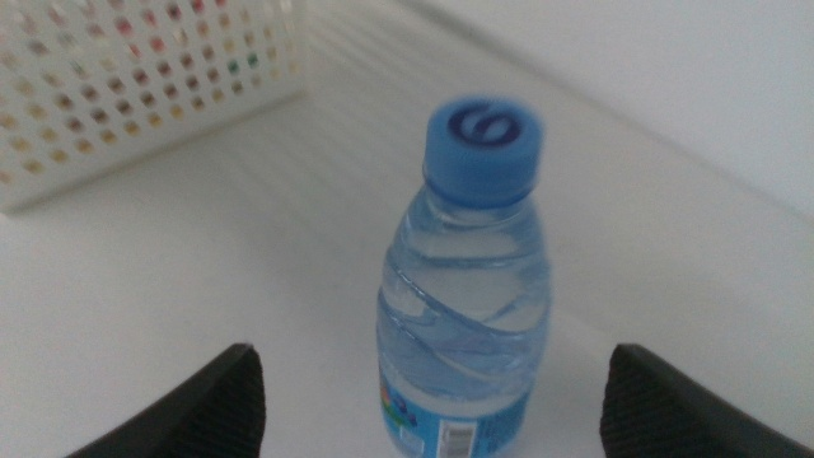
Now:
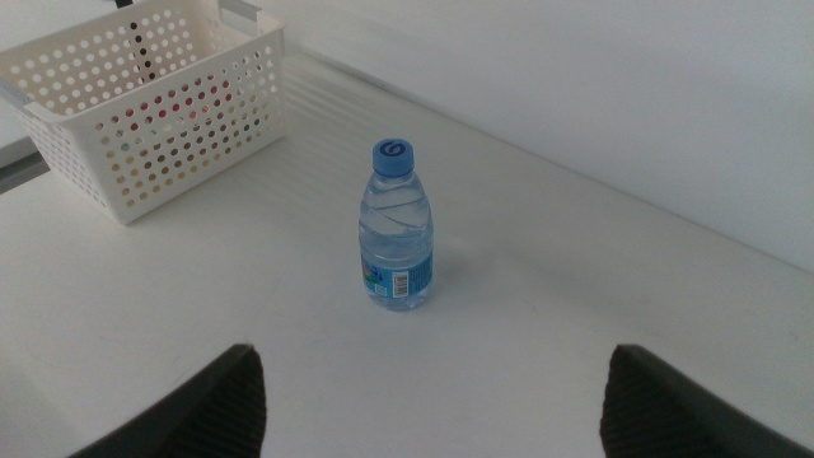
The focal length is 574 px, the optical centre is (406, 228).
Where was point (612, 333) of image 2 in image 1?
out of view
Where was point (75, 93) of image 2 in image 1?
out of view
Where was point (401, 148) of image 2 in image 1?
[509, 126]
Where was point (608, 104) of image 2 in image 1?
out of view
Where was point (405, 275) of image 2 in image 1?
[468, 428]
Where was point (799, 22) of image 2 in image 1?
out of view
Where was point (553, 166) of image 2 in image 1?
[755, 193]
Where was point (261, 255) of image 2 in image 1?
[207, 298]
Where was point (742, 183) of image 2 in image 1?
out of view
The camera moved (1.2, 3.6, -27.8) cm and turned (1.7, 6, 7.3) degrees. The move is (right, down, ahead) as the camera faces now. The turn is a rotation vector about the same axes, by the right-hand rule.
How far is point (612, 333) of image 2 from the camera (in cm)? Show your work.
Match in image 1: out of view, so can't triangulate
Depth ≈ 50.9 cm
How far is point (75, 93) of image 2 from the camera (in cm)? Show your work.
Match in image 1: out of view, so can't triangulate
Depth ≈ 66.3 cm
